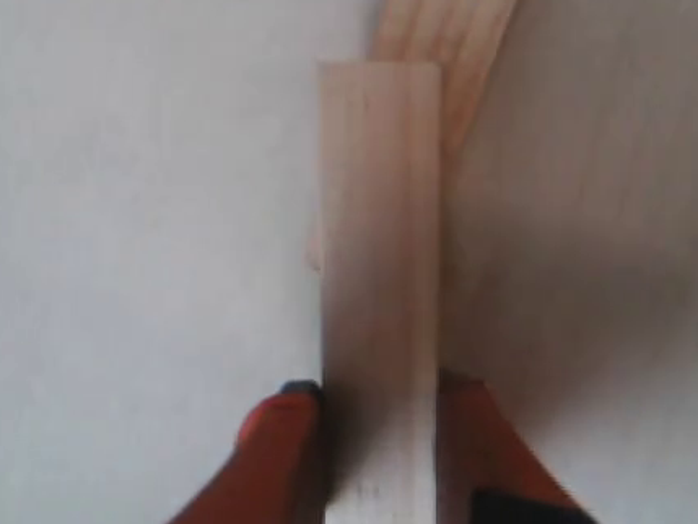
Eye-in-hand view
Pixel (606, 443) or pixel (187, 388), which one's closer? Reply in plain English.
Looking at pixel (187, 388) and pixel (606, 443), what sits nearer the lens is pixel (606, 443).
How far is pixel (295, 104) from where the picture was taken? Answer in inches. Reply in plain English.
From where the picture was taken, pixel (295, 104) is about 4.9 inches away.
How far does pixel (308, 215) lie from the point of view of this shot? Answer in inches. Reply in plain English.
The depth at pixel (308, 215) is 5.0 inches.
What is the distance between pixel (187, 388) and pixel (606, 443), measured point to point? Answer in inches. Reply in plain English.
The Euclidean distance from pixel (187, 388) to pixel (606, 443) measures 2.7 inches.
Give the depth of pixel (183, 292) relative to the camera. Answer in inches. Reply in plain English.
Along the camera's viewing axis, pixel (183, 292) is 5.3 inches out.
